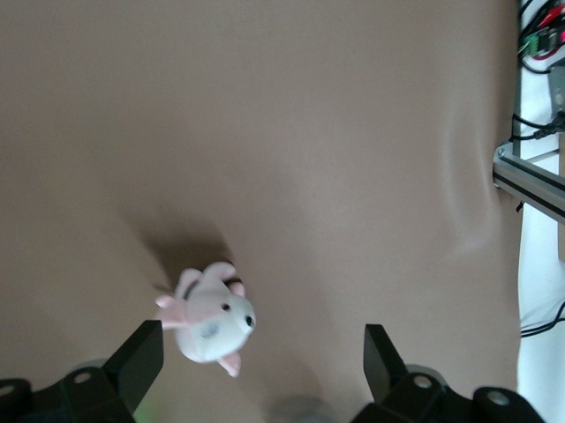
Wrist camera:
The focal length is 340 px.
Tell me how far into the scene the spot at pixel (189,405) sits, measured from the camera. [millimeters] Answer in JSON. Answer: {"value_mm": 764}
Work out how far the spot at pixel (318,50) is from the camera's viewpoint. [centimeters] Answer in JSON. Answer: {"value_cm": 43.9}
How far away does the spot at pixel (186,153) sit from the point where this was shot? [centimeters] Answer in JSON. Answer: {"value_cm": 48.7}
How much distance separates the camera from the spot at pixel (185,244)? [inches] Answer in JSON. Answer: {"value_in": 22.1}
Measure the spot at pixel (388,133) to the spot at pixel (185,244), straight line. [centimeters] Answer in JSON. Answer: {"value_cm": 36.2}
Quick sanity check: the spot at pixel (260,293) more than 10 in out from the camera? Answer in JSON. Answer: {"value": true}
